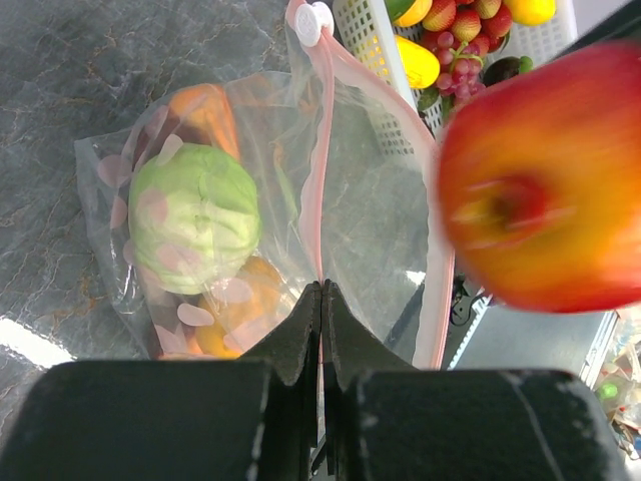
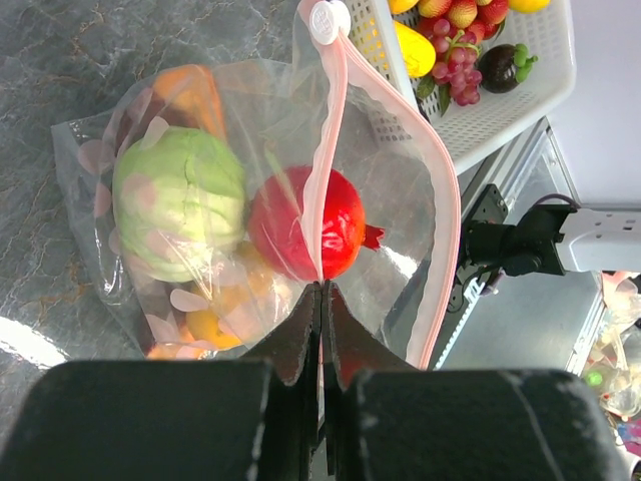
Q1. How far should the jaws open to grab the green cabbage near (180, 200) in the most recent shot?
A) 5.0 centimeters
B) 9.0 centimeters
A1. B

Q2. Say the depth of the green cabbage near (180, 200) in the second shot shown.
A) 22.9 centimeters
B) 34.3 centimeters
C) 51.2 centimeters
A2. A

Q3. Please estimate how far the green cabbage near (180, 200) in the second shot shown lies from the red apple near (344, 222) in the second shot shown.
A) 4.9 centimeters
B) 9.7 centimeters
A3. B

